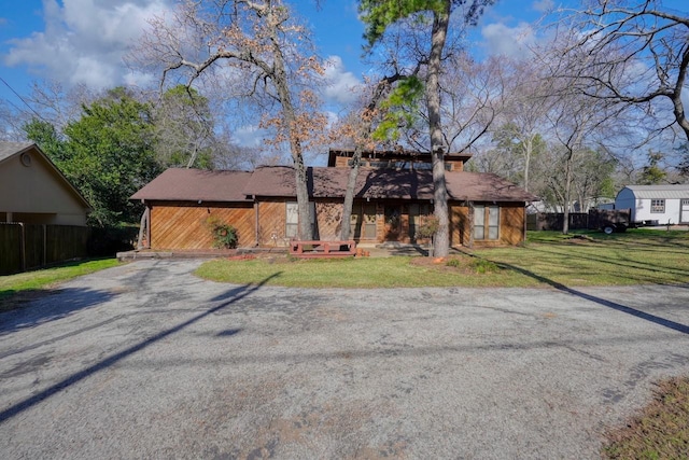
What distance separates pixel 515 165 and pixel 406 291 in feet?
127

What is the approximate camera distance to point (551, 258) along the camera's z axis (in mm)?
12742

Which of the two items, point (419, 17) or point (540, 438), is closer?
point (540, 438)

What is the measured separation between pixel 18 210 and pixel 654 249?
26004 mm

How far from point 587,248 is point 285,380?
670 inches

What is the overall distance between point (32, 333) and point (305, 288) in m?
4.58

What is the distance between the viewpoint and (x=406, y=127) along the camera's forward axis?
15594mm

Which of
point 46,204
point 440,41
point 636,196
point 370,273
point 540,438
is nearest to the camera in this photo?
point 540,438

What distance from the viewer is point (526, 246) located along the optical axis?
1766 cm

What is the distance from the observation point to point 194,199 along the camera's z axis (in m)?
16.0

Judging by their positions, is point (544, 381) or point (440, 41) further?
point (440, 41)

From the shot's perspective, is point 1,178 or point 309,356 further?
point 1,178

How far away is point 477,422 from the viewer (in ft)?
9.02

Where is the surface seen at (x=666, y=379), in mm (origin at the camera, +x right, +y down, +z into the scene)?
(3072, 1426, 3402)

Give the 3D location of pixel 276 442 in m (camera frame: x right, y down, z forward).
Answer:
(-0.48, 1.50, 2.53)

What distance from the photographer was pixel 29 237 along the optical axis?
11773 millimetres

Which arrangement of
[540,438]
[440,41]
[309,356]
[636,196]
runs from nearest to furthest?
[540,438], [309,356], [440,41], [636,196]

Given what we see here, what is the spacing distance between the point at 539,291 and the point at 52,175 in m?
19.0

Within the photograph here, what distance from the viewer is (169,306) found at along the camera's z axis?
6363 mm

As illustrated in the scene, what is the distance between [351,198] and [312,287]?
23.4 ft

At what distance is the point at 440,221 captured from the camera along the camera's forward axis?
11.8 m

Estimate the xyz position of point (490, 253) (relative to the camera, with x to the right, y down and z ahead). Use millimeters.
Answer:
(5885, 956, 14406)

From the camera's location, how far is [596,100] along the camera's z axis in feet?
41.9
